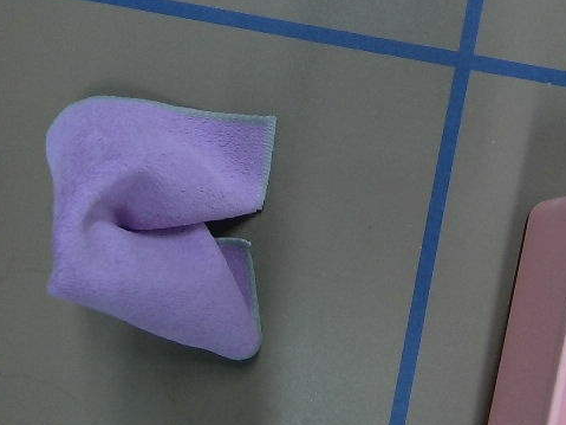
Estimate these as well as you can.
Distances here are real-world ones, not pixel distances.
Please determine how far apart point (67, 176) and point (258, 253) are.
0.134 m

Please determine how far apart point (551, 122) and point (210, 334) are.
0.254 m

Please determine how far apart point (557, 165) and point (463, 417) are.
0.176 m

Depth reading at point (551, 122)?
0.348 m

